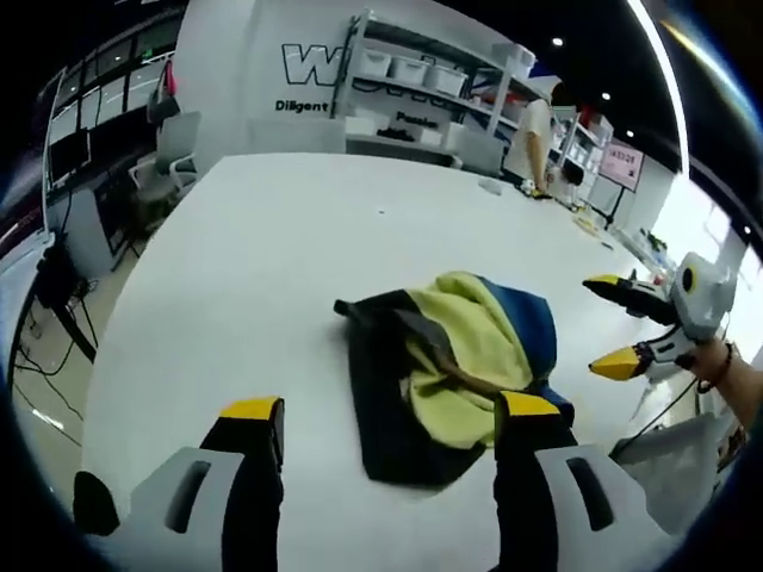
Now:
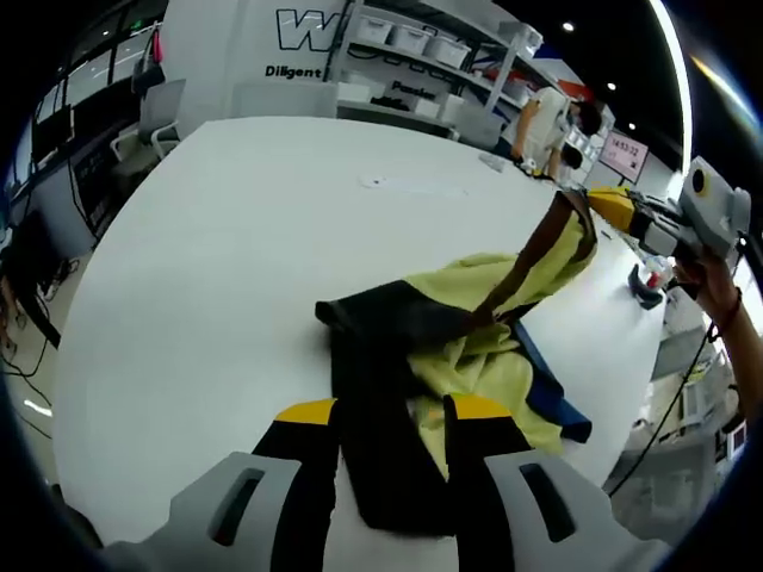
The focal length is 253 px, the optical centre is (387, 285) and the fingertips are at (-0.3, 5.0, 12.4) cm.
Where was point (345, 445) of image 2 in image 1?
[358, 414]
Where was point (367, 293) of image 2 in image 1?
[376, 297]
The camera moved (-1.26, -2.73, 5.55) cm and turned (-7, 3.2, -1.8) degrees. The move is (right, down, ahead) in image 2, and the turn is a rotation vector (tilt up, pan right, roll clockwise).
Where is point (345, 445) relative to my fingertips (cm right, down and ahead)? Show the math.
Same point in image 1: (358, 414)
Lens distortion: too large to triangulate
Depth by eye ≈ 14.2 cm
Right of the camera ≈ -2.8 cm
Down from the camera ≈ 10.5 cm
From the fingertips = (right, down, depth) - fingertips = (-2.8, 10.5, 14.2) - (-0.3, 5.0, 12.4) = (-2.5, 5.5, 1.8) cm
If I closed now, would that point be between the fingertips? no
